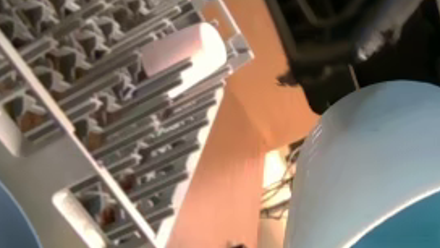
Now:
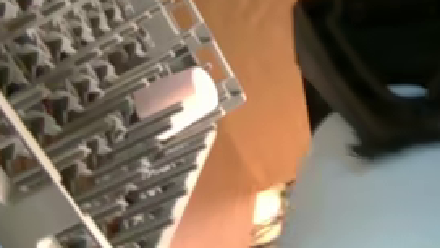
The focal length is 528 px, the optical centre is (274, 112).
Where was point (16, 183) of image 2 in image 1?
[28, 137]
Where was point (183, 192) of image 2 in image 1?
[195, 147]
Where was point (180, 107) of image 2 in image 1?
[188, 63]
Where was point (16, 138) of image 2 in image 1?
[25, 91]
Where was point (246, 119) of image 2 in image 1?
[252, 78]
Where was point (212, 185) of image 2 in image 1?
[221, 145]
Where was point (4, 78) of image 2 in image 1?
[9, 31]
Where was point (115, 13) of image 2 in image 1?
out of view
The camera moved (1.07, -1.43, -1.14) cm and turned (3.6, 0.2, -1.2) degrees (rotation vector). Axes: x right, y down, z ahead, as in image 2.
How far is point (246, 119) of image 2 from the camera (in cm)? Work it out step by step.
Same point in image 1: (252, 78)
Lens distortion: small
Without the rotation = (252, 78) rotated by (-3.6, -0.2, 1.2) degrees = (251, 111)
Disparity in y = 111 - 119 = -8 px, too small to triangulate
Estimated depth ~ 97.8 cm
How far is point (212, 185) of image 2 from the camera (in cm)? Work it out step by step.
Same point in image 1: (221, 145)
Lens distortion: small
Without the rotation = (221, 145) rotated by (-3.6, -0.2, 1.2) degrees = (218, 177)
Disparity in y = 177 - 185 = -8 px, too small to triangulate
Estimated depth ~ 82.8 cm
